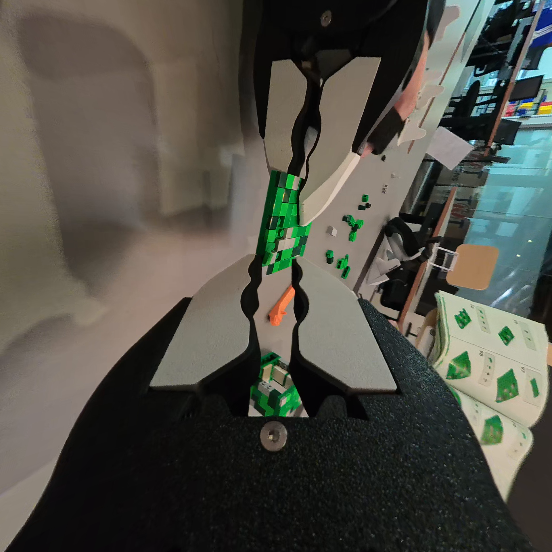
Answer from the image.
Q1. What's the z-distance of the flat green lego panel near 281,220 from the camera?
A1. 147 mm or so.

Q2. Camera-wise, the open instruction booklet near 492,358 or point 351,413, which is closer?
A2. Looks like point 351,413.

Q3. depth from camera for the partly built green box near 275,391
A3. About 246 mm.

